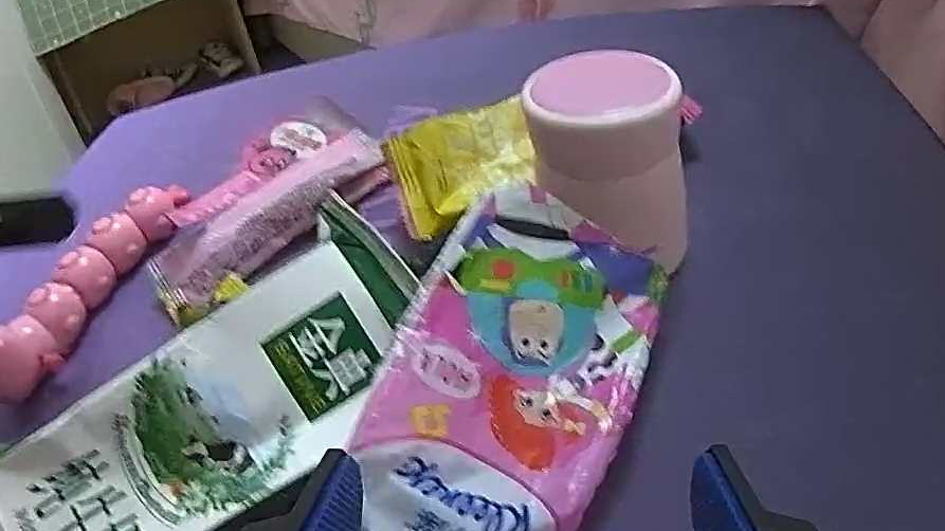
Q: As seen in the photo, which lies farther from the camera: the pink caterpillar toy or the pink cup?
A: the pink caterpillar toy
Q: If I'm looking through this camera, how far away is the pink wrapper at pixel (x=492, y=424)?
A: The depth is 0.155 m.
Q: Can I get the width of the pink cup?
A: Best guess: 0.044 m.
